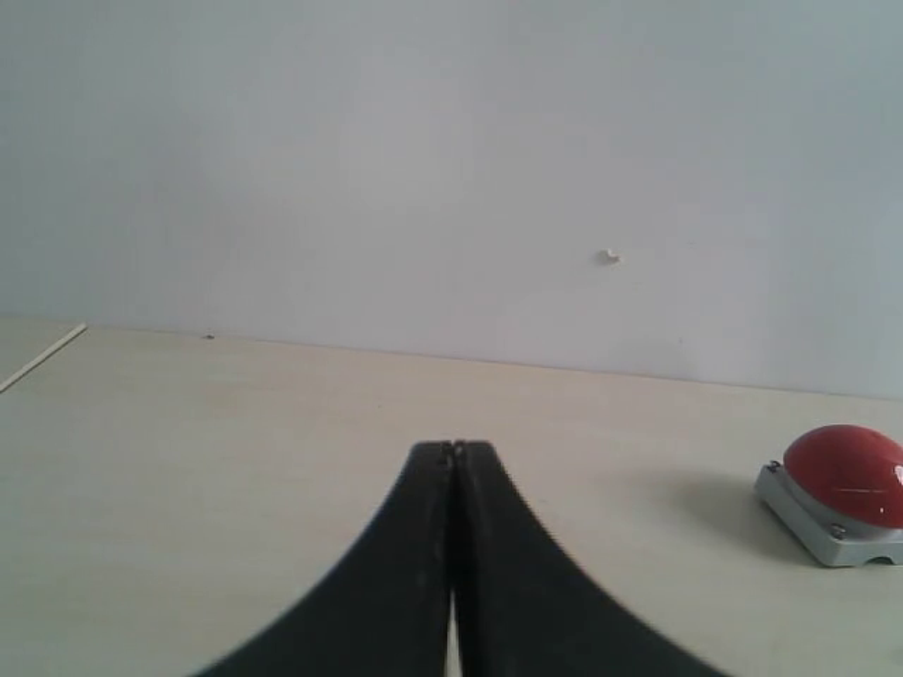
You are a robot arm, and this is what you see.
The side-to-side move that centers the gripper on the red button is 26.1 cm right.
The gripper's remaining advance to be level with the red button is 29.5 cm.
